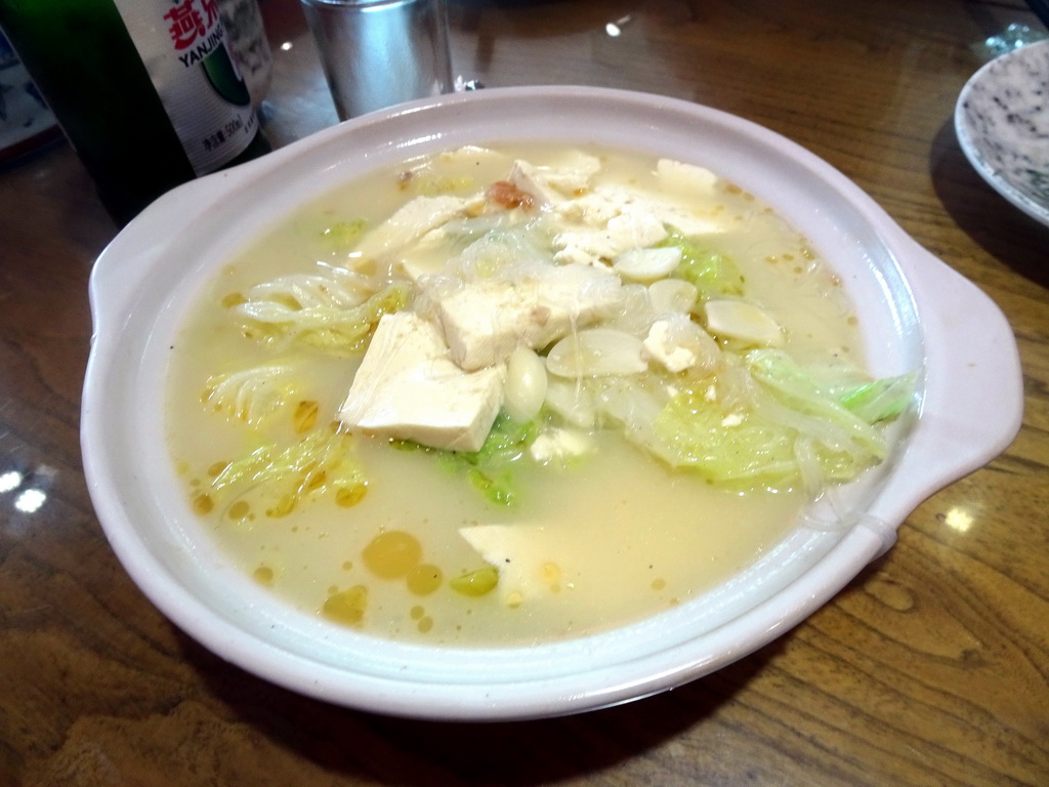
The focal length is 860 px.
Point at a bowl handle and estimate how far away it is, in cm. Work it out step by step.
Location: (956, 382)
Edges: (946, 485), (962, 277)
Span in pixels = √((962 - 946)² + (485 - 277)²) = 209 px
Actual span ≈ 5.7 cm
Distance = focal length × actual span / span in pixels = 860 × 5.7 / 209 = 23.5 cm
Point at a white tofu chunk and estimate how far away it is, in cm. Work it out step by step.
Location: (522, 311)
Edges: (443, 330), (621, 283)
Span in pixels = √((621 - 443)² + (330 - 283)²) = 184 px
Actual span ≈ 6.1 cm
Distance = focal length × actual span / span in pixels = 860 × 6.1 / 184 = 28.5 cm
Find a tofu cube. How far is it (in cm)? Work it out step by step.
Location: (421, 389)
Edges: (362, 362), (492, 421)
Span in pixels = √((492 - 362)² + (421 - 362)²) = 143 px
Actual span ≈ 4.5 cm
Distance = focal length × actual span / span in pixels = 860 × 4.5 / 143 = 27.1 cm
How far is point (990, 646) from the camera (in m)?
0.23
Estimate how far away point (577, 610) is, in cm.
23.1
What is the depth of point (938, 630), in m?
0.24
